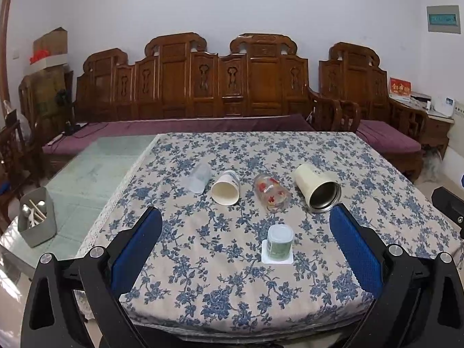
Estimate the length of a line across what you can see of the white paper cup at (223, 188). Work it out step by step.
Real size ≈ 7.1 cm
Edge pixels: (211, 188), (239, 188)
Size in pixels = 239 - 211 = 28 px
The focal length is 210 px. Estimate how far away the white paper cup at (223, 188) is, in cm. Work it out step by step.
Distance = focal length * real size / size in pixels = 210 * 7.1 / 28 = 53.2 cm
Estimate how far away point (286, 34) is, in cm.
148.3
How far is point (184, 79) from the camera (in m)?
1.532
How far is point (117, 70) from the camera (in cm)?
148.3
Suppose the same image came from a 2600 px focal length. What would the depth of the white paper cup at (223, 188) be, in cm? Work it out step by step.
Distance = focal length * real size / size in pixels = 2600 * 7.1 / 28 = 659.3 cm
